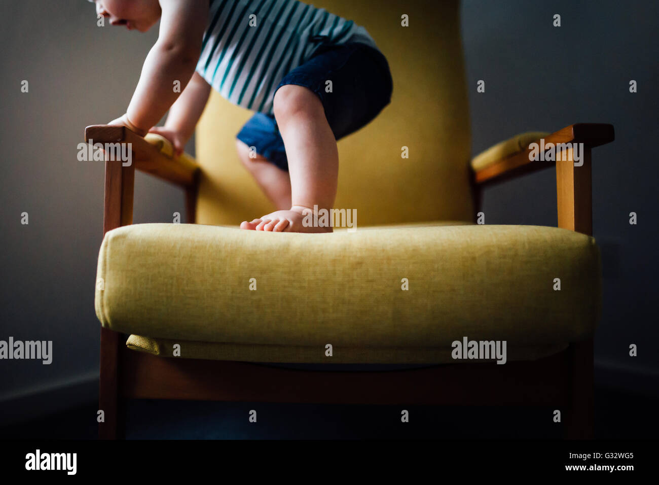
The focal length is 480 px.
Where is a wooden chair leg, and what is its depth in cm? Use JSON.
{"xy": [578, 222], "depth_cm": 55.5}
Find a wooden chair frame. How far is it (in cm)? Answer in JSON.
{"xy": [350, 388], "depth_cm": 56.1}
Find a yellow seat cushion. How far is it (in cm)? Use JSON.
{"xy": [349, 287], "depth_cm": 47.5}
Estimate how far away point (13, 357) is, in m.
0.836
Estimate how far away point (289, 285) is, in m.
0.476
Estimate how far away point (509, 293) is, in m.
0.473
